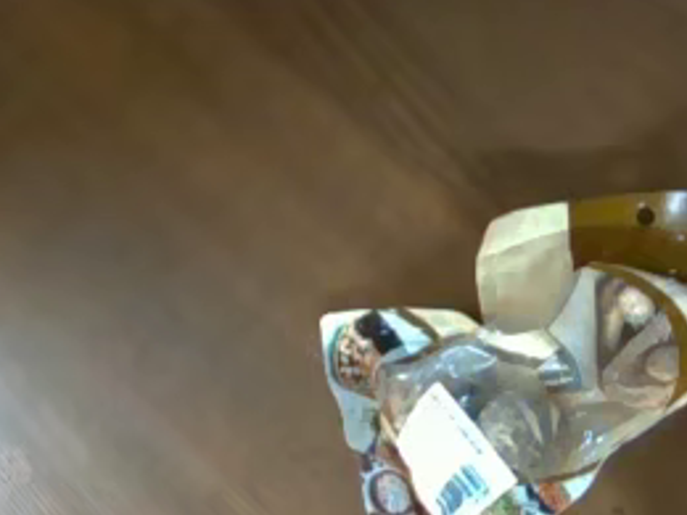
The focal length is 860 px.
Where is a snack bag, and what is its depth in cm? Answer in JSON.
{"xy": [646, 283], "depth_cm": 34.9}
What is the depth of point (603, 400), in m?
0.343
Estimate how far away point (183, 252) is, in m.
0.431
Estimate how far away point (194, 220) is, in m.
0.433
